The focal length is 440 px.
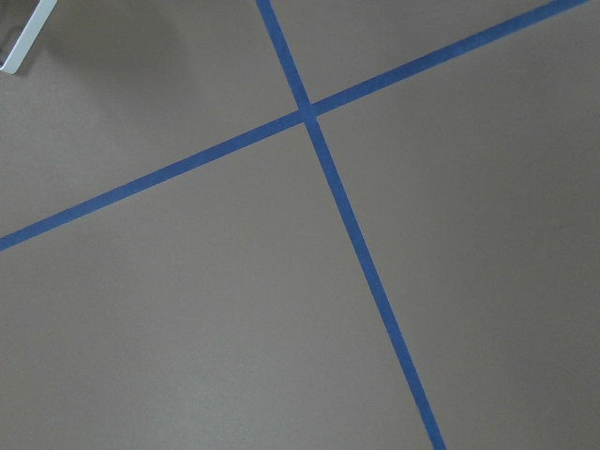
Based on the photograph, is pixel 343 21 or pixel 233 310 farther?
pixel 233 310

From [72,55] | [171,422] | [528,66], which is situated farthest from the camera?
[171,422]

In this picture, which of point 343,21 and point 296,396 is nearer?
point 343,21

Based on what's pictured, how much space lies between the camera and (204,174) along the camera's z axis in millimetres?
344

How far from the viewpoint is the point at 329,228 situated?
343 millimetres

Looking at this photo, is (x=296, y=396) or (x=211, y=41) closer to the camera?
(x=211, y=41)

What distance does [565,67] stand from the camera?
0.317m

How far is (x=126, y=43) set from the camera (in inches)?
13.22

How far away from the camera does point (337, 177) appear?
0.338 meters

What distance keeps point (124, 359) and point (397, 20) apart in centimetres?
34.6

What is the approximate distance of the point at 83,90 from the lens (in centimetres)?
34.2

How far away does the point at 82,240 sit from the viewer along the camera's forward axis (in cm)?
35.7

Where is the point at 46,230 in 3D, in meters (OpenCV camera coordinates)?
(-0.208, 0.002, 0.357)

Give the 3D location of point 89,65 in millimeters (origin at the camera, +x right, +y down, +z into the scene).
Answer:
(-165, -127, 340)

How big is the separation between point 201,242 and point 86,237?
95 millimetres

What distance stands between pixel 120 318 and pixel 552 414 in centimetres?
36.0

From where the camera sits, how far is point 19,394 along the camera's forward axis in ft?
1.238

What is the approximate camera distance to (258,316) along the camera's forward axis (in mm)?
355

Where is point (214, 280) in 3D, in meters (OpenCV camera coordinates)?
(-0.070, 0.043, 0.354)

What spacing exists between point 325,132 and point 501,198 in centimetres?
14.2

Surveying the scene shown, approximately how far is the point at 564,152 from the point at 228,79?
25.9 cm

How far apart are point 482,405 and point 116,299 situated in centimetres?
31.1

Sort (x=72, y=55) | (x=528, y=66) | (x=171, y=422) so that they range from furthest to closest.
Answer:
(x=171, y=422) → (x=72, y=55) → (x=528, y=66)
